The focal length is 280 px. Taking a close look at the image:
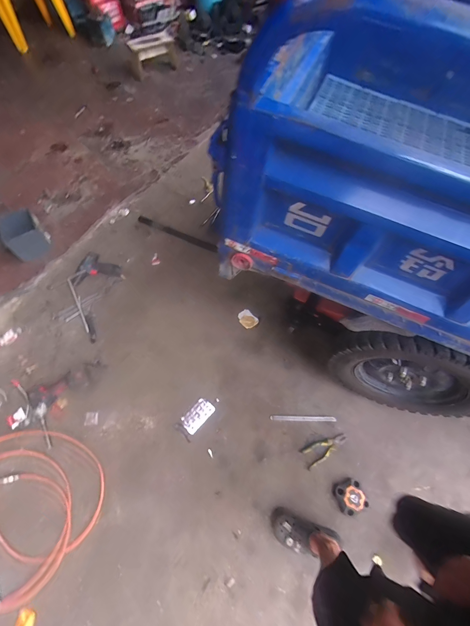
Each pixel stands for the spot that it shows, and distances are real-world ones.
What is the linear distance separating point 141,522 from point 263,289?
102.8 cm

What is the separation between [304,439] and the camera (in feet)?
3.710

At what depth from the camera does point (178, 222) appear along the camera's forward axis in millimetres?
1526

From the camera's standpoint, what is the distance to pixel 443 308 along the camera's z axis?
0.631 meters

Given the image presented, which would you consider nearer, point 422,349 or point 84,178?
point 422,349

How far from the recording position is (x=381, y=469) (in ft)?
3.633

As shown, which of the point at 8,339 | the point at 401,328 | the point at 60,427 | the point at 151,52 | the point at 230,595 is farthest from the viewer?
the point at 151,52

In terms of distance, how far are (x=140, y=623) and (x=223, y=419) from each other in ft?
2.169

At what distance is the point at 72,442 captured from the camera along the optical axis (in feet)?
3.679

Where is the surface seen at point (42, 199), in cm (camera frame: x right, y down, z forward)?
(-106.8, -63.1, 156.5)

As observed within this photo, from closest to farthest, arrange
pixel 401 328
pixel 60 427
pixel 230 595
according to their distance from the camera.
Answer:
pixel 401 328
pixel 230 595
pixel 60 427

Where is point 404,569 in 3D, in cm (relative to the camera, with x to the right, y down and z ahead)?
(56.1, 84.9, 93.4)

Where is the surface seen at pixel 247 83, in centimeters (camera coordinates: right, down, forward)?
(1.8, -32.9, 40.5)

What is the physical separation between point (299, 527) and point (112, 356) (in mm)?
979

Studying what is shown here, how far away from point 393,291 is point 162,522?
1.092 metres

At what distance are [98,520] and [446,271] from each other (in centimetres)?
132.9

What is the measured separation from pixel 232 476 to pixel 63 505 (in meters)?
0.633

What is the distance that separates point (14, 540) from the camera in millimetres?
977

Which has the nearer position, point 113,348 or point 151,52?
point 113,348

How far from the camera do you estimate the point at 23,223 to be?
132.7 cm

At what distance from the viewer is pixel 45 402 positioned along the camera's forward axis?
1.144m

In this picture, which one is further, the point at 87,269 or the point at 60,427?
the point at 87,269

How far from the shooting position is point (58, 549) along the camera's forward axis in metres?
0.988
